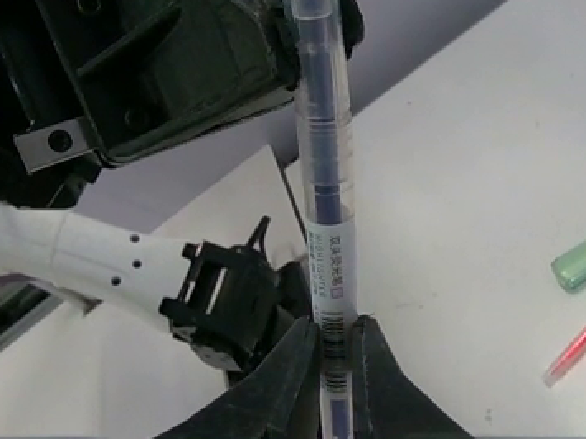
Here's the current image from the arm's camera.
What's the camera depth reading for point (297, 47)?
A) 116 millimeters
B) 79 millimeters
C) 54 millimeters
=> A
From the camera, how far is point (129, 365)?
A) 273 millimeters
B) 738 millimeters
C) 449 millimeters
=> B
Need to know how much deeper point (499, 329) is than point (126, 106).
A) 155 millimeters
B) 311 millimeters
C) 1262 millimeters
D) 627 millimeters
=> B
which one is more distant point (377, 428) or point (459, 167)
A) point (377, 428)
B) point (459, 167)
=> B
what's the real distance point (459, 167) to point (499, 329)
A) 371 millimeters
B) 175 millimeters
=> B
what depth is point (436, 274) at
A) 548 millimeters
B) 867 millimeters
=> A
